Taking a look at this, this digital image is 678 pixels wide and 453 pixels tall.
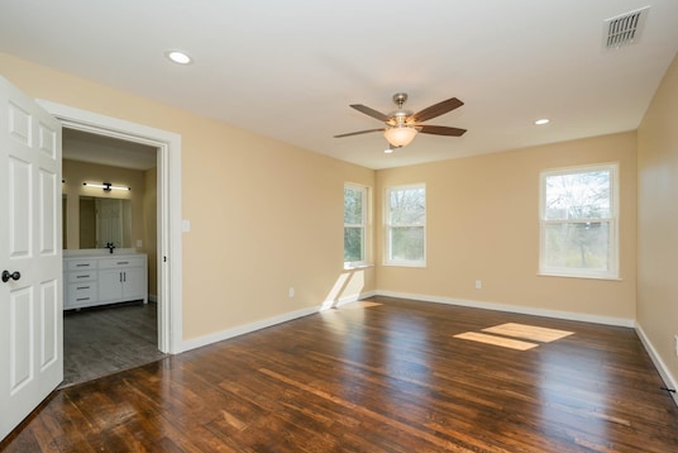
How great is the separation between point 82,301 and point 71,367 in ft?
8.73

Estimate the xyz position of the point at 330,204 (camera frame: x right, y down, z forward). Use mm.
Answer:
(-126, -357, 5480)

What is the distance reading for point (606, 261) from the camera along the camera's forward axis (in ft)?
14.3

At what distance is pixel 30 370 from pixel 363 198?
16.8 ft

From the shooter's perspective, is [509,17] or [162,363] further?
[162,363]

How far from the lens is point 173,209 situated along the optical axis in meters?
3.39

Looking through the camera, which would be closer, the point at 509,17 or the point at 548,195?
the point at 509,17

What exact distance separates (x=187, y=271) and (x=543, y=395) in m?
3.37

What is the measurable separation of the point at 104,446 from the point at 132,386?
82 cm

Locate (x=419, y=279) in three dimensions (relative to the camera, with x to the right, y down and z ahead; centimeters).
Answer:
(146, 95, 600)

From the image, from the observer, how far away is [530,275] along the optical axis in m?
4.85

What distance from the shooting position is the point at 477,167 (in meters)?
5.34

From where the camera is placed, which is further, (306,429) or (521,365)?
(521,365)

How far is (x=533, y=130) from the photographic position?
411cm

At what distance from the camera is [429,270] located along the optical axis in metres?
5.86

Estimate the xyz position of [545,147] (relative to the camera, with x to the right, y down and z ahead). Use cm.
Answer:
(296, -112, 476)

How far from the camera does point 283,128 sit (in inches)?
159

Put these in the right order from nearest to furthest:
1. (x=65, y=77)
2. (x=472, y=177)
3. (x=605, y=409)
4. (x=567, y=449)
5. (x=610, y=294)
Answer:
1. (x=567, y=449)
2. (x=605, y=409)
3. (x=65, y=77)
4. (x=610, y=294)
5. (x=472, y=177)

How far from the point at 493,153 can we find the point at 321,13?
408 cm

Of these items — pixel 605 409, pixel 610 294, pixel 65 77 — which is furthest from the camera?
pixel 610 294

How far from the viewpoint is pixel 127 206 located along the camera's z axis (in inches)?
248

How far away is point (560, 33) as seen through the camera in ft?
7.03

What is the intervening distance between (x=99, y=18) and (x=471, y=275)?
5.30m
